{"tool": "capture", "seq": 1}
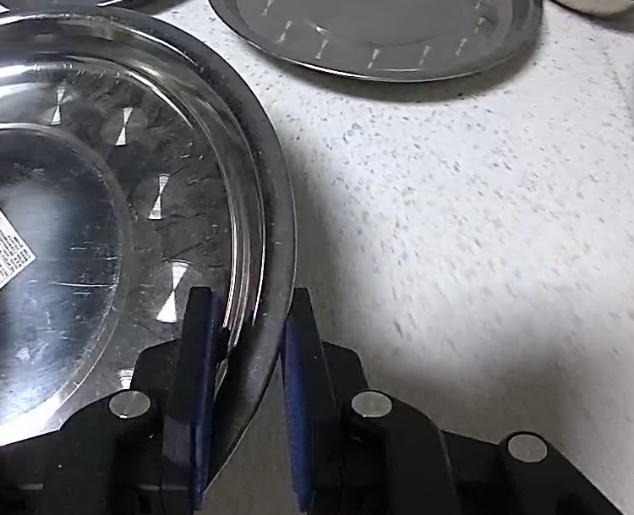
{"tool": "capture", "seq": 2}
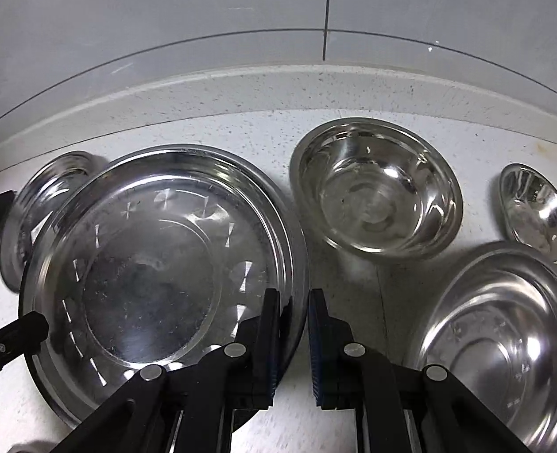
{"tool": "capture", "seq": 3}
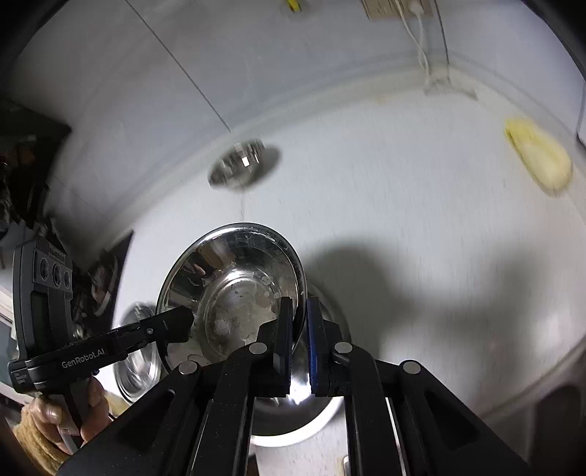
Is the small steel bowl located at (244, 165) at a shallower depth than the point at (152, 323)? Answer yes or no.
No.
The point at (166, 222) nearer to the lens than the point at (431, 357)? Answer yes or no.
No.
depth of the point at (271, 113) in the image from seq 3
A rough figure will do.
In camera coordinates, the point at (271, 113) in the image from seq 3 has a depth of 450mm.
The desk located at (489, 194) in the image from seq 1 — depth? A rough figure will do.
Along the camera's viewing axis, the desk located at (489, 194) in the image from seq 1 is 208mm out.
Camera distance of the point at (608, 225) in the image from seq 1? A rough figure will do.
The camera depth at the point at (608, 225) in the image from seq 1 is 201mm.
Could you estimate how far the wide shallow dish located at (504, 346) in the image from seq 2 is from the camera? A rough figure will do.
By my estimate, the wide shallow dish located at (504, 346) in the image from seq 2 is 140mm from the camera.
